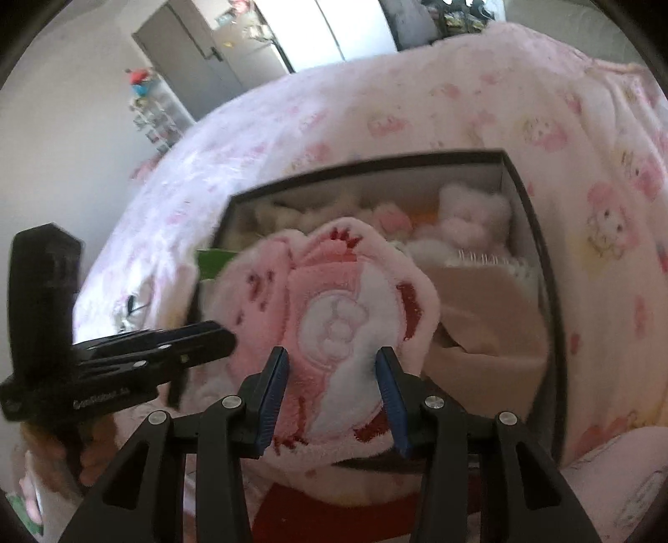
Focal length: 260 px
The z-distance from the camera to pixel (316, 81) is 727 millimeters.
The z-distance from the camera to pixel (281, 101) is 725 millimeters.
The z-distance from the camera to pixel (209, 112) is 2169 millimeters.
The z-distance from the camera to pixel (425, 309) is 123 millimeters.
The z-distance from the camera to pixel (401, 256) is 132 millimeters.
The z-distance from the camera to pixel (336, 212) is 233 millimeters.
